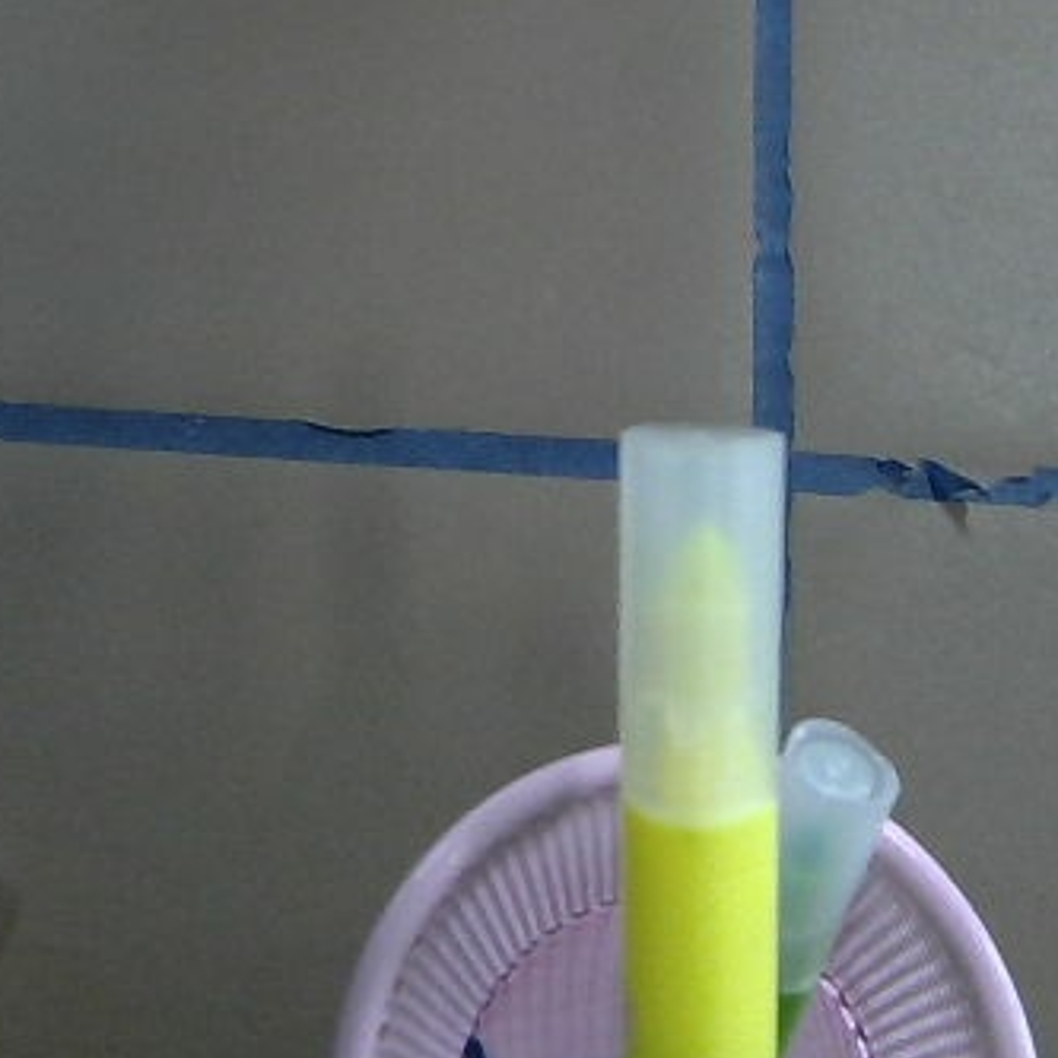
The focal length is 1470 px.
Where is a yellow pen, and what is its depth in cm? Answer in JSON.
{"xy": [700, 487], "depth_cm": 13.3}
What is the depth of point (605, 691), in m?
0.313
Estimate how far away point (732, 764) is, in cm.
13.1
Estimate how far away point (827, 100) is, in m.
0.384
